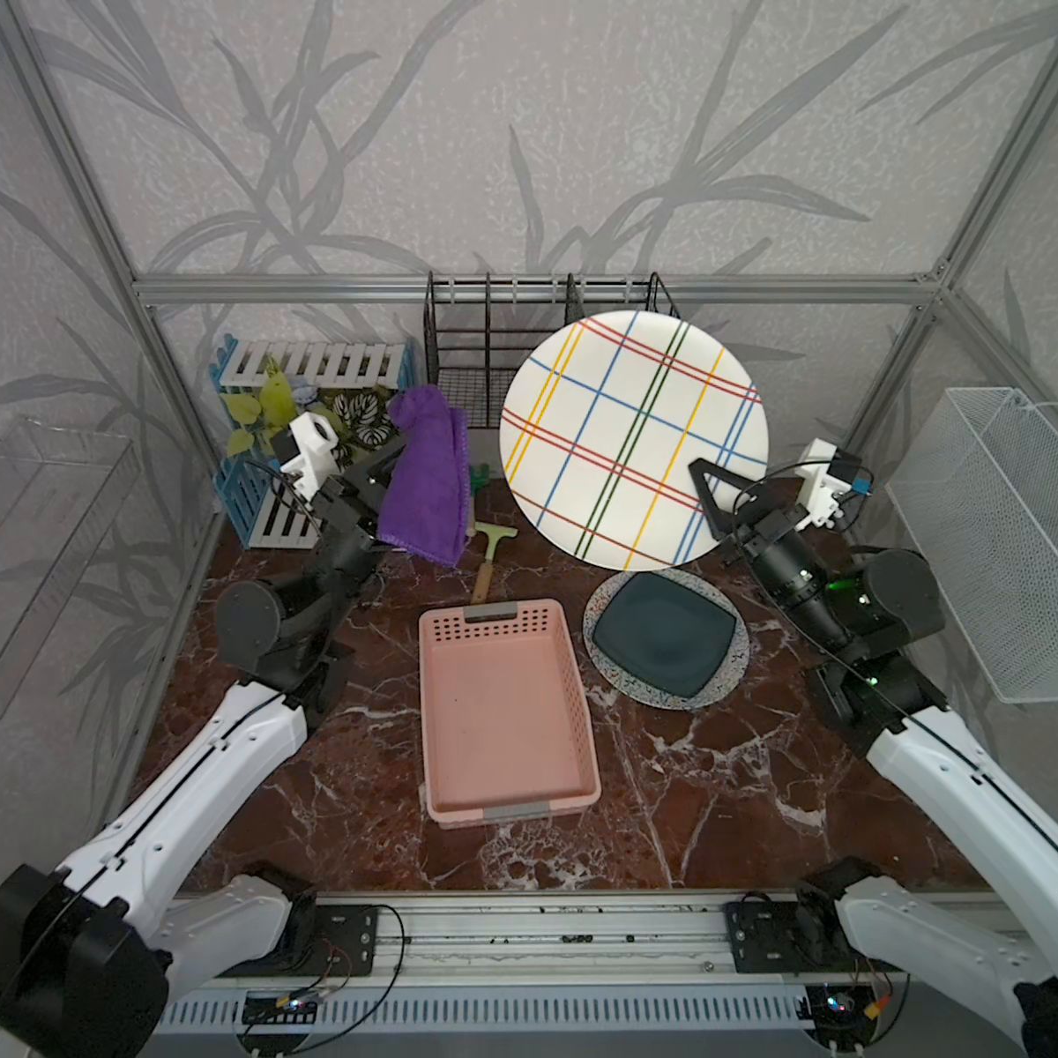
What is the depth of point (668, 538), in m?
0.607
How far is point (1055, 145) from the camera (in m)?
0.788
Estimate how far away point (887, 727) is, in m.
0.508
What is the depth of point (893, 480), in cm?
92.7
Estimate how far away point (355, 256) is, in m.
0.944
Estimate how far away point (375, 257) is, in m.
0.943
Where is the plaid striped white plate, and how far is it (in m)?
(609, 417), 0.624 m
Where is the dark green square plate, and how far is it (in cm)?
(664, 634), 97.8 cm
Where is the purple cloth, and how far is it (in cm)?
(425, 503), 51.0 cm
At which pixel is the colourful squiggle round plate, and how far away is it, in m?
(658, 638), 0.975 m
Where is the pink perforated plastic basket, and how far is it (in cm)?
(507, 734), 89.7 cm
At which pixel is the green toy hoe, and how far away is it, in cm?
(486, 571), 106.4 cm
